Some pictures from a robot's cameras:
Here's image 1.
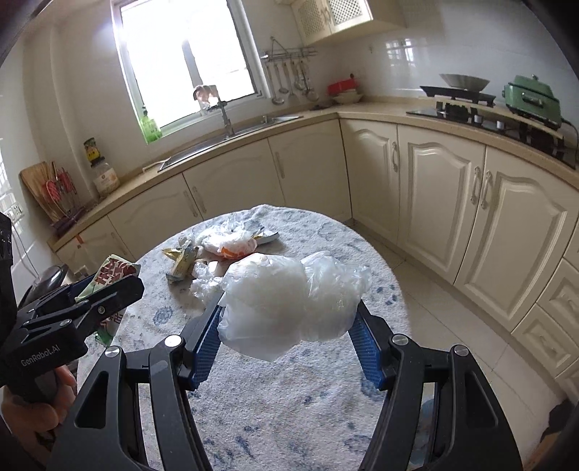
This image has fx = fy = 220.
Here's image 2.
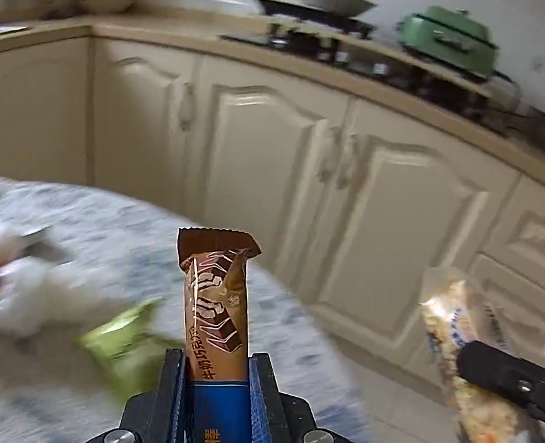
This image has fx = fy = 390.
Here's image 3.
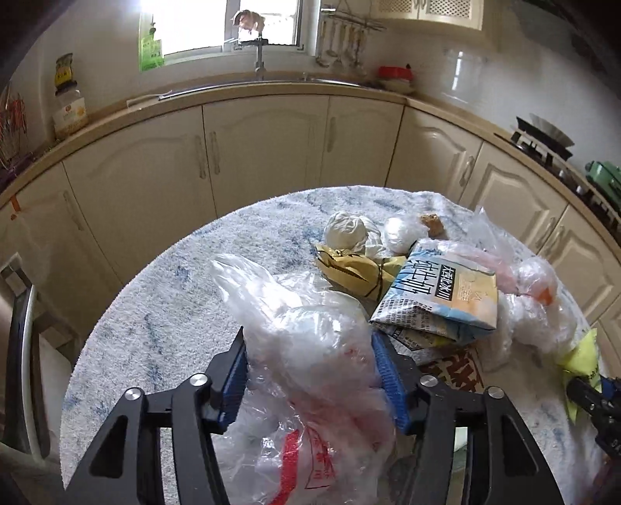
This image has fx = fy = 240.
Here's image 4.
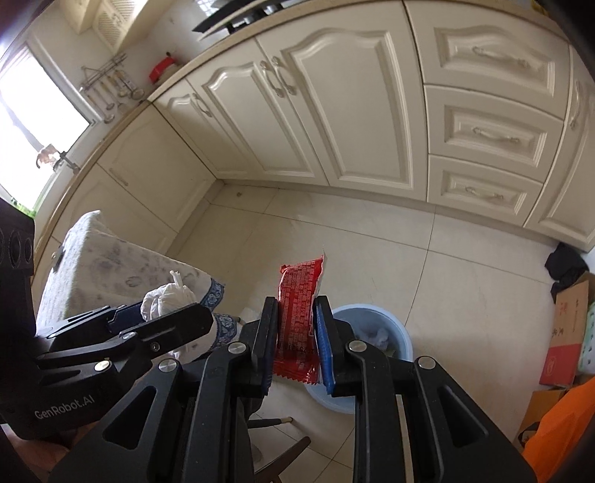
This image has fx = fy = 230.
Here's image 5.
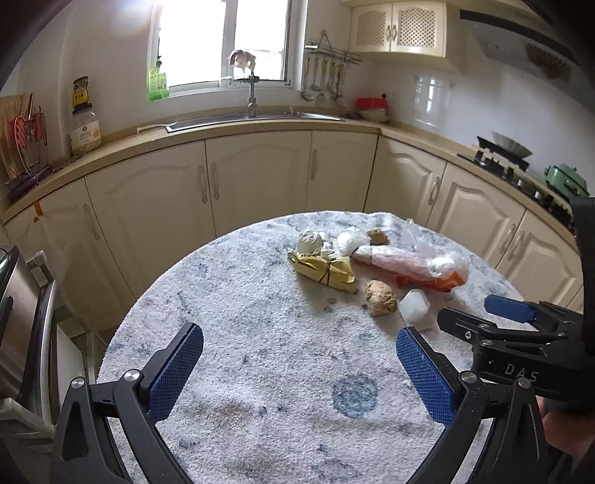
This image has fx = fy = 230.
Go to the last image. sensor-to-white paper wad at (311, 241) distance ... 26 cm
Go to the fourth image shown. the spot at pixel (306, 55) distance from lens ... 43 cm
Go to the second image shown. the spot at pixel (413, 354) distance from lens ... 113 cm
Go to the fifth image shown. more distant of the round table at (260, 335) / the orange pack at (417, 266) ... The orange pack
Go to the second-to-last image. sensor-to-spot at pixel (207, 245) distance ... 115 cm
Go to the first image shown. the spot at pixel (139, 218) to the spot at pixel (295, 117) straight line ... 95 cm
